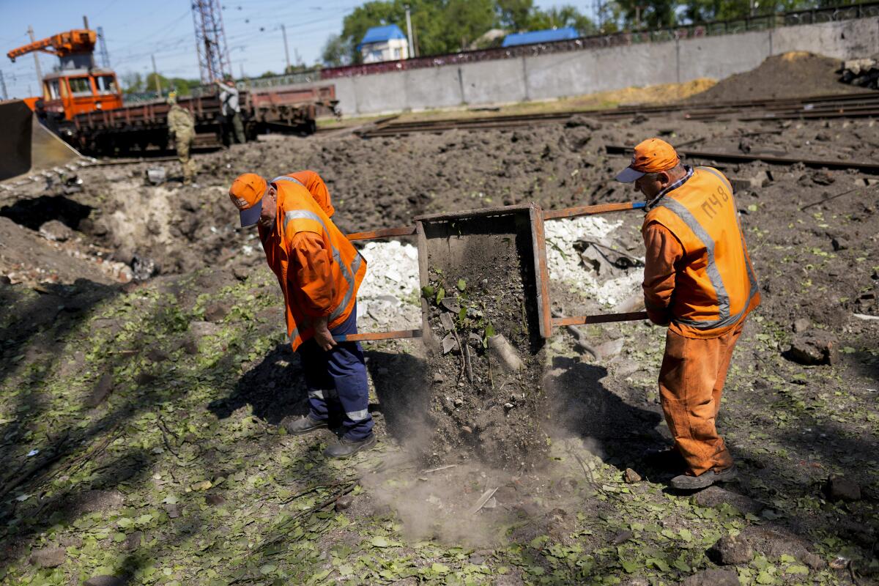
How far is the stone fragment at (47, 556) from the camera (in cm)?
349.0
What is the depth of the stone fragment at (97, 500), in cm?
400.4
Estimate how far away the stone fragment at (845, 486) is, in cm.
324.2
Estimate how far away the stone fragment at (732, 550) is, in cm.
297.5
